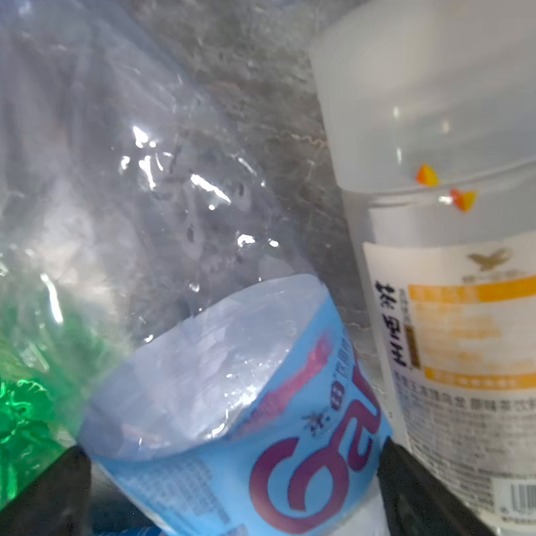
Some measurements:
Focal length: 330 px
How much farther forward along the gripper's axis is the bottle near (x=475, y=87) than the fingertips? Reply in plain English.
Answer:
Roughly 0.7 cm ahead of the tips.
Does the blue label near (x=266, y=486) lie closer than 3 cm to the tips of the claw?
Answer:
yes
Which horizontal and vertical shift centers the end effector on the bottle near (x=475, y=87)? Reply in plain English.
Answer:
4.5 cm to the right and 8.8 cm up to line up with the bottle near (x=475, y=87).
